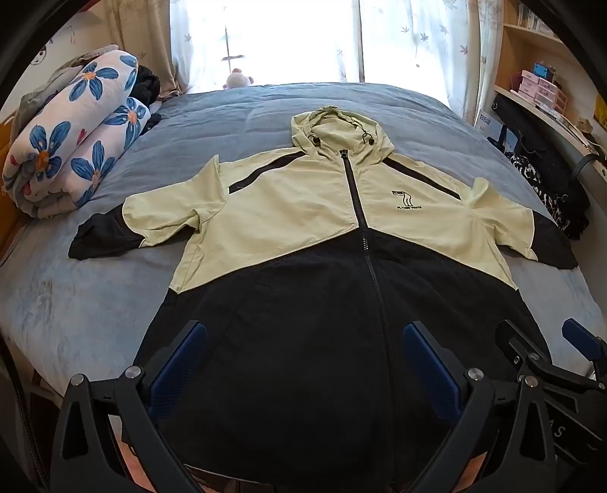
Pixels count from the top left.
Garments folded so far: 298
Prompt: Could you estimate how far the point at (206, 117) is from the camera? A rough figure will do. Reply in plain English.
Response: I'd say 71 cm.

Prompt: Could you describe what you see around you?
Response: A hooded jacket in pale yellow and black is spread out on a bed with a blue-grey cover. A rolled-up bundle of flowered bedding sits on the left, and a shelf with assorted items stands on the right. Behind the bed is a bright window with patterned curtains, and dark gripper parts with blue pads show at the bottom.

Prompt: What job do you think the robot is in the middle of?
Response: It seems to be getting ready to fold a jacket laid out on a bed.

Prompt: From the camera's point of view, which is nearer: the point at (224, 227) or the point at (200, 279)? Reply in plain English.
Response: I'd say the point at (200, 279).

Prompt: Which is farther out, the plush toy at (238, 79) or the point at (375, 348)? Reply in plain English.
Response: the plush toy at (238, 79)

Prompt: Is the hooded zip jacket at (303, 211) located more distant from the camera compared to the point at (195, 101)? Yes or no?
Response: no

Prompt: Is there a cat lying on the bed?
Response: No, there isn't.

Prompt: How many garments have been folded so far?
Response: 298 garments

